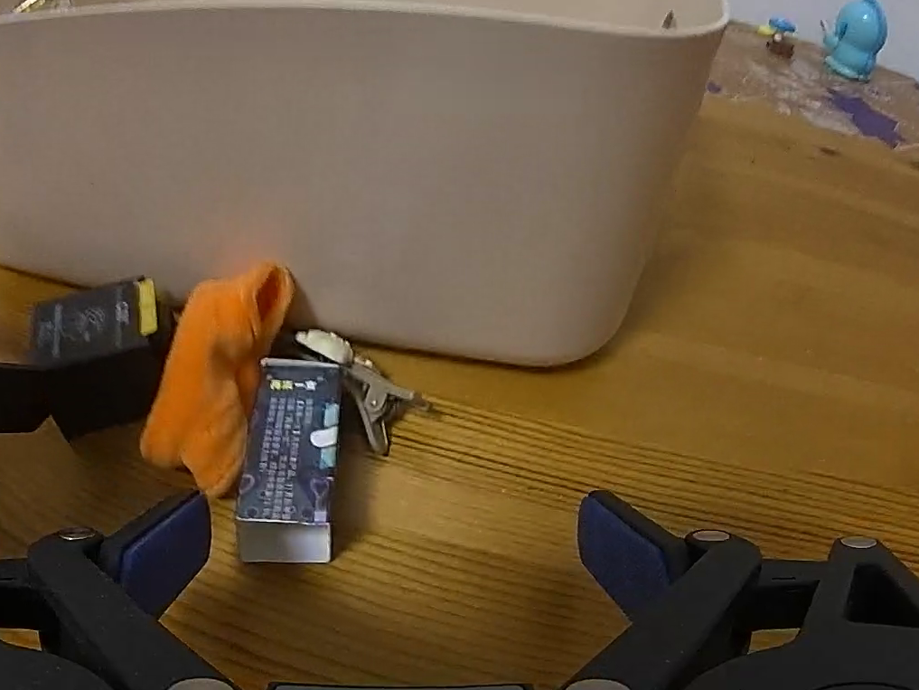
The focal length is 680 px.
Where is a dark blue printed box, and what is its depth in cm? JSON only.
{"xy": [291, 468], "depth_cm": 16.7}
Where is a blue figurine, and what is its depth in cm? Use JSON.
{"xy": [856, 38], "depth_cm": 41.2}
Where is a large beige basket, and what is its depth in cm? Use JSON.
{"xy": [307, 160], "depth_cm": 16.3}
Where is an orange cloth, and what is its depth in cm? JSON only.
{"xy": [218, 379], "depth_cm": 17.9}
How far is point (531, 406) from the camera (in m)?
0.211
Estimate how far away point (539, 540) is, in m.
0.179
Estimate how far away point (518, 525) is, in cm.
18.2
